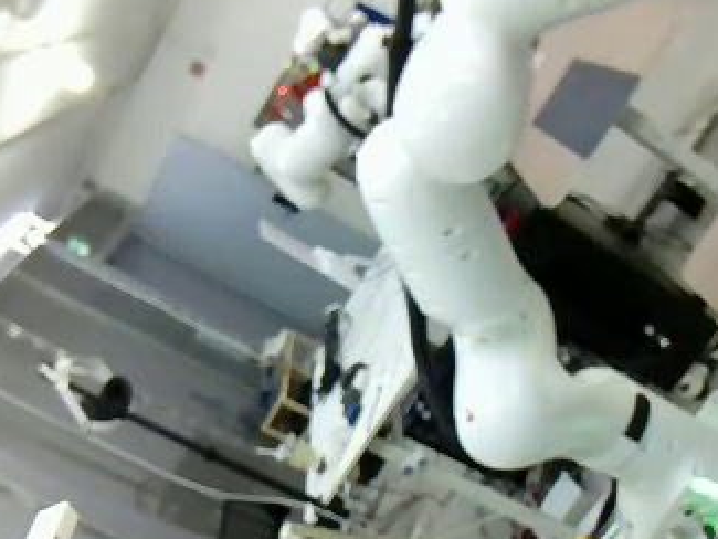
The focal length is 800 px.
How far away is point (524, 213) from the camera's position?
77.76 inches

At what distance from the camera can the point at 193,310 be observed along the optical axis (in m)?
5.84

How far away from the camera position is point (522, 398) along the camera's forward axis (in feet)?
2.56

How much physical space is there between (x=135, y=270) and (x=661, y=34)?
4578 mm

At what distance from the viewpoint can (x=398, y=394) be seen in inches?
80.79

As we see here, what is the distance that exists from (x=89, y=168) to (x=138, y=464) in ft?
10.38

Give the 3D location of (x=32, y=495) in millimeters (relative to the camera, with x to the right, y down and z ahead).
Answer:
(-1497, 979, 3374)

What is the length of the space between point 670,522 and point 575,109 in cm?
144.1

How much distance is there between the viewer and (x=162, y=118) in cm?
626.4

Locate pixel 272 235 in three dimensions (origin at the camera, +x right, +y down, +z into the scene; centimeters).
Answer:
(-30.3, -12.2, 283.8)

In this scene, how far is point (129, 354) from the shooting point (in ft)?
15.92

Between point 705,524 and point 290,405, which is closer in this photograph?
point 705,524

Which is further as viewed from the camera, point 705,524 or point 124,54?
point 124,54

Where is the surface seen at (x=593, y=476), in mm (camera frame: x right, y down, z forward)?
(748, 659, 2475)

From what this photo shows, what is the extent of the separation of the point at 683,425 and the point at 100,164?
6.07m

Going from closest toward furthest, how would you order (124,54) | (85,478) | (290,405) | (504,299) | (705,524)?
(504,299) < (705,524) < (85,478) < (290,405) < (124,54)

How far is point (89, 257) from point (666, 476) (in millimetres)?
5023

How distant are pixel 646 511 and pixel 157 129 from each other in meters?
5.90

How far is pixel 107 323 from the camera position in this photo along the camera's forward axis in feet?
16.36

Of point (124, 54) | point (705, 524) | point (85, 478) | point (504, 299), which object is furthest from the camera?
point (124, 54)

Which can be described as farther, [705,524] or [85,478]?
[85,478]

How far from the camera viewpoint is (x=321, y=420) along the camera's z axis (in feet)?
8.47

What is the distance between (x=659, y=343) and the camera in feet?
7.01
